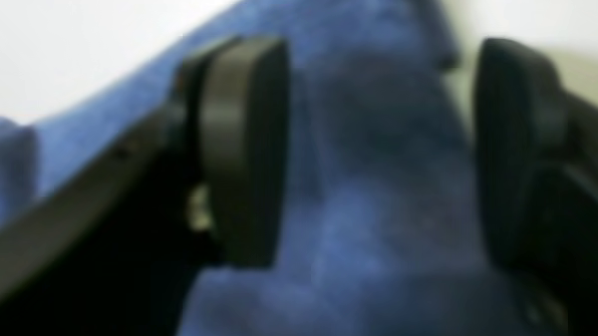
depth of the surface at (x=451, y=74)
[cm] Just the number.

11.9

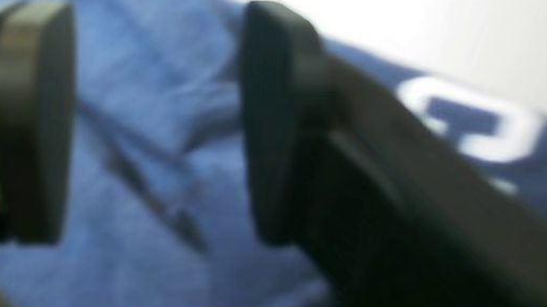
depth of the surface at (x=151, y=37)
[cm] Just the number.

25.2

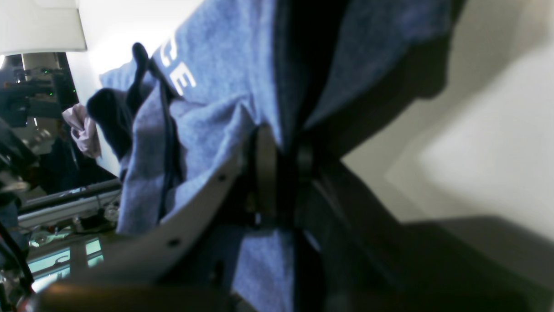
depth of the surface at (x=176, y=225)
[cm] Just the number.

6.6

